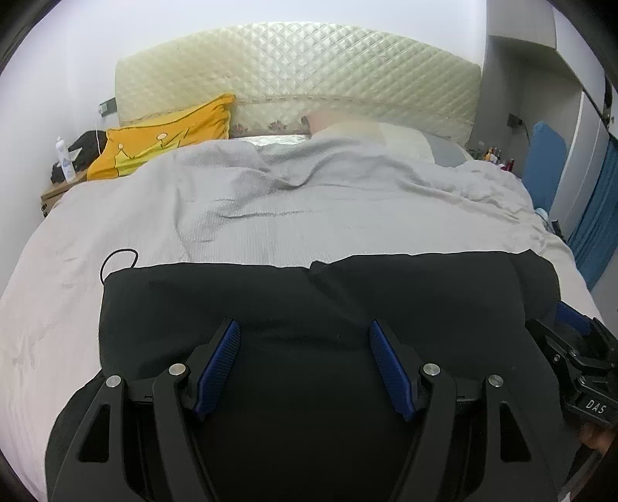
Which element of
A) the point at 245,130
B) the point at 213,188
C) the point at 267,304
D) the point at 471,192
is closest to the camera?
the point at 267,304

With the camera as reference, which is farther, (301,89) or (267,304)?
(301,89)

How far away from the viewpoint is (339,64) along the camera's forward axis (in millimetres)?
717

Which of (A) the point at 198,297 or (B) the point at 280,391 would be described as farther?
(A) the point at 198,297

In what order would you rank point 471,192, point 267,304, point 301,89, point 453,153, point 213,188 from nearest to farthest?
point 267,304
point 213,188
point 471,192
point 453,153
point 301,89

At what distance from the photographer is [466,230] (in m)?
0.430

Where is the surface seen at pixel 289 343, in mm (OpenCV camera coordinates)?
(-8, 42, 116)

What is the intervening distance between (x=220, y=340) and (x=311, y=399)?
0.159 feet

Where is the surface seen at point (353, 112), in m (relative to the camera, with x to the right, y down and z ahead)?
(0.210, -0.622, 0.854)

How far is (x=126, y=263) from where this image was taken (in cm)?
31.8

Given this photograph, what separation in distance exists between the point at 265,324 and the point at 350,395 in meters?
0.057

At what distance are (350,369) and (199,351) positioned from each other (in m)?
0.068

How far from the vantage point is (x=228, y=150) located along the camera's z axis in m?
0.468

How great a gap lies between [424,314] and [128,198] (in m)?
0.565

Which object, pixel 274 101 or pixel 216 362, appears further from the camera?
pixel 274 101

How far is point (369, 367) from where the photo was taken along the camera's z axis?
10.3 centimetres

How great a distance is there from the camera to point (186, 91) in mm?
726

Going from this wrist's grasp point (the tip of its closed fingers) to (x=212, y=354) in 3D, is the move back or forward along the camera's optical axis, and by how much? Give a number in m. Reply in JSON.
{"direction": "back", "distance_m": 0.045}

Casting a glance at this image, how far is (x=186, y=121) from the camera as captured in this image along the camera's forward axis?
70.4cm

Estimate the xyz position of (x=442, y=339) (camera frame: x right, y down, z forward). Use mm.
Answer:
(77, 45, 112)

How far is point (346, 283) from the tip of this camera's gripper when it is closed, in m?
0.033

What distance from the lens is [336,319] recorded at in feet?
0.400

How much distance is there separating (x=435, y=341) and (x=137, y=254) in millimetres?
419

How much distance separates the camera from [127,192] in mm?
426

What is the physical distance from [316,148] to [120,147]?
77.8cm

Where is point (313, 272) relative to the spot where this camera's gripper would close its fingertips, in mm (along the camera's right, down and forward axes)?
(6, -27, 15)

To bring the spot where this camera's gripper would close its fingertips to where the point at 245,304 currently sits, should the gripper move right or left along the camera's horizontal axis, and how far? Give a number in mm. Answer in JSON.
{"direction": "left", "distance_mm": 33}
